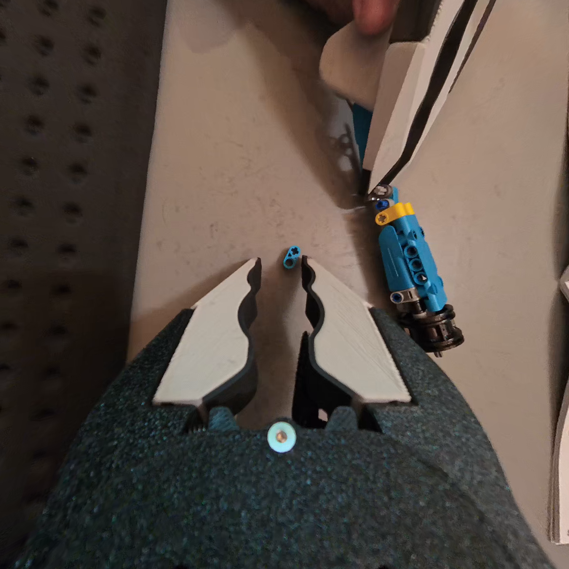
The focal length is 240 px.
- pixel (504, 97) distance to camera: 172 millimetres
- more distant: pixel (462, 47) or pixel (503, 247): pixel (503, 247)
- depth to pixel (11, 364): 123 millimetres
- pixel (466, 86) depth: 169 millimetres
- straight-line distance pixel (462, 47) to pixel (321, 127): 79 millimetres
